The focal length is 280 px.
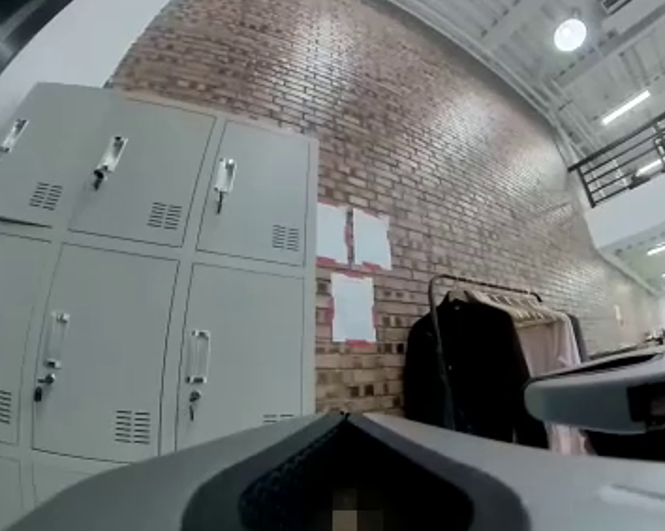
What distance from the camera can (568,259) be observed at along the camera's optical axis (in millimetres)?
2481

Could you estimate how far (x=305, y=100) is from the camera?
59.91 inches

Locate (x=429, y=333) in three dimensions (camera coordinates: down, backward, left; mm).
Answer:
(273, -1094, -391)

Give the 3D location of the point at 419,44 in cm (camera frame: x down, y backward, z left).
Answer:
(-252.7, -267.8, -98.1)

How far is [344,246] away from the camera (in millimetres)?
1288

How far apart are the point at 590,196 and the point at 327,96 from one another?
4.392 m

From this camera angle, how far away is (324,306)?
114.1 cm

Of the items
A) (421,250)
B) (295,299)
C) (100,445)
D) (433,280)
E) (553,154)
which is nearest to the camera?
(100,445)

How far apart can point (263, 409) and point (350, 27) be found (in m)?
2.961

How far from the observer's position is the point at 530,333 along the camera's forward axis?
1.329 m

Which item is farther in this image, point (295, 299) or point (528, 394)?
point (295, 299)

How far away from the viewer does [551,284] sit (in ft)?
6.935

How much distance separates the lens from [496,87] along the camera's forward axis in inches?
133.14

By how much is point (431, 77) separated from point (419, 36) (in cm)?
100.0

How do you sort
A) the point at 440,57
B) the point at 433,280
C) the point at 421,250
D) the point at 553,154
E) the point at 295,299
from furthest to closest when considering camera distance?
the point at 553,154 → the point at 440,57 → the point at 421,250 → the point at 433,280 → the point at 295,299

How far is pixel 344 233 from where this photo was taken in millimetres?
1314

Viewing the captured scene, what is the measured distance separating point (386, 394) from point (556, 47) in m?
5.969

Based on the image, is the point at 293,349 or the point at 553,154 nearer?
the point at 293,349

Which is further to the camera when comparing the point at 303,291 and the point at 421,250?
the point at 421,250

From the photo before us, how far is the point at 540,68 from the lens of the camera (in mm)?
3697

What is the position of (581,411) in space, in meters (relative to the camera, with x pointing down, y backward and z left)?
(0.079, -0.113, -0.135)

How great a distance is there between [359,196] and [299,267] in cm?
85.1

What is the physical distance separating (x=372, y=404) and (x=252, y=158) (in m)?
1.011
